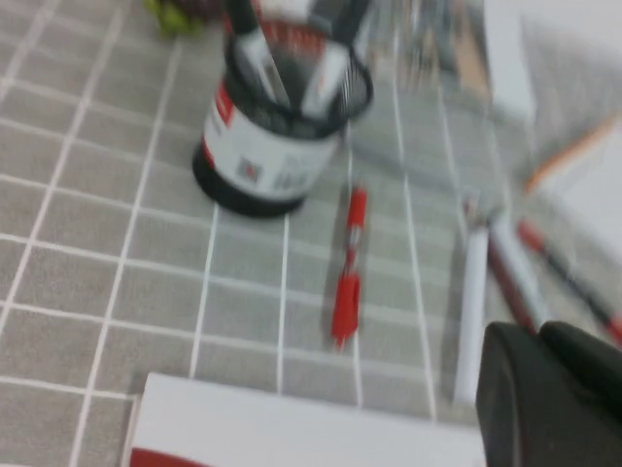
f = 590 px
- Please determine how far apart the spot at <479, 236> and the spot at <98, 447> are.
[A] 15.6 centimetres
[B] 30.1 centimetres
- B
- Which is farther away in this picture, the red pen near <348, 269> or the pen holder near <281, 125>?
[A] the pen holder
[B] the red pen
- B
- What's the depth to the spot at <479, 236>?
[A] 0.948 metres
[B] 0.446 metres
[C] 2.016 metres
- B
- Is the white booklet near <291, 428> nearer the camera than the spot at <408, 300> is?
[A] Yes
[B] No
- A
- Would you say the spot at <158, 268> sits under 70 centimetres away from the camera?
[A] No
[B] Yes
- B
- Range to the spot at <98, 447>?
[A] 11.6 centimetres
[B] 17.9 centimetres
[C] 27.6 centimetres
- C
